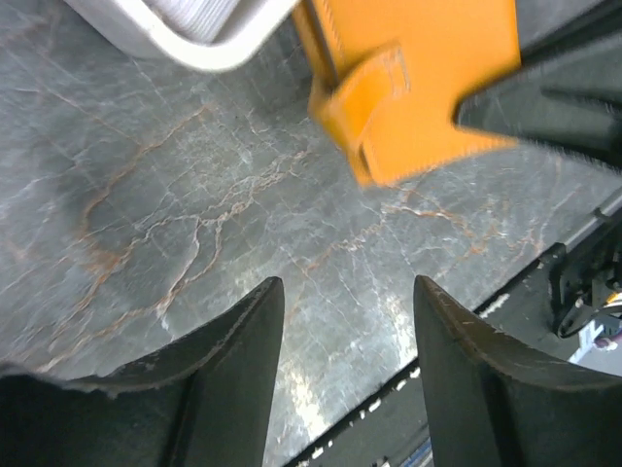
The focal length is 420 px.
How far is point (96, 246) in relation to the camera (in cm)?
15.5

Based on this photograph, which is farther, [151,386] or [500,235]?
[500,235]

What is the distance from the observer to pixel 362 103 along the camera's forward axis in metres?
0.15

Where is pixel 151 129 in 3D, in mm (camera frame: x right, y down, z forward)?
(-57, -37, 156)

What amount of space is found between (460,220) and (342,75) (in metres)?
0.13

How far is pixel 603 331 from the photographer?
0.38 m

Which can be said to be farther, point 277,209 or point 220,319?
point 277,209

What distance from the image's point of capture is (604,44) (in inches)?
5.58

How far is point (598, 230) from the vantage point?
13.14 inches

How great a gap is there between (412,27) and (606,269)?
301 mm

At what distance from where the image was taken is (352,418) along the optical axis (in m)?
0.24

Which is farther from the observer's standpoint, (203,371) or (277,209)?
(277,209)

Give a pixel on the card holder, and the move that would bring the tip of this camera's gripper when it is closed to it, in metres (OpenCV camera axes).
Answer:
(421, 79), offset (0.031, -0.081, 0.016)

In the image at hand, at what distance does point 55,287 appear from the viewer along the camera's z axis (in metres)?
0.15

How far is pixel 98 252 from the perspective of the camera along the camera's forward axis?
15.5cm

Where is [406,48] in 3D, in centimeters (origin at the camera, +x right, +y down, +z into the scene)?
(3.6, -7.0, 15.6)

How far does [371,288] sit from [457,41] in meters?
0.12

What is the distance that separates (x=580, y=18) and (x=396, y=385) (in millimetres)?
208
